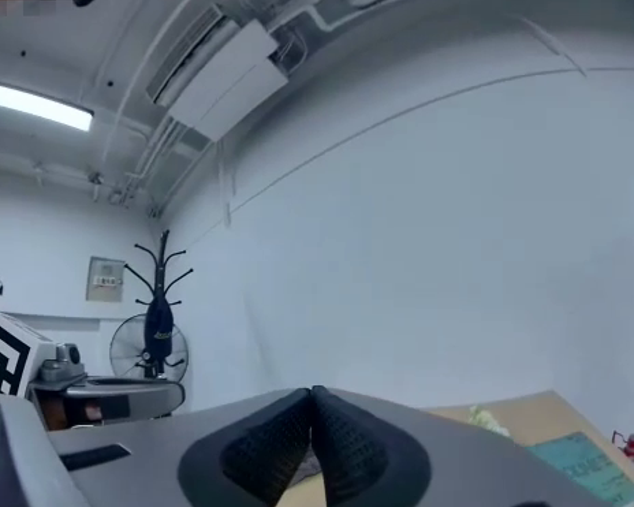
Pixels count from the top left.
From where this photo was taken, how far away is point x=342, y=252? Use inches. 45.0in
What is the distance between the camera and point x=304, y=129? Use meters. 1.607m
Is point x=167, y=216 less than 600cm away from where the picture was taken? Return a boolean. true
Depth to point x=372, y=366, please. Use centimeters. 88.7cm
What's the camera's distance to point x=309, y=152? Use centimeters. 149.5cm
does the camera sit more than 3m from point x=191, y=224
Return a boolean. false
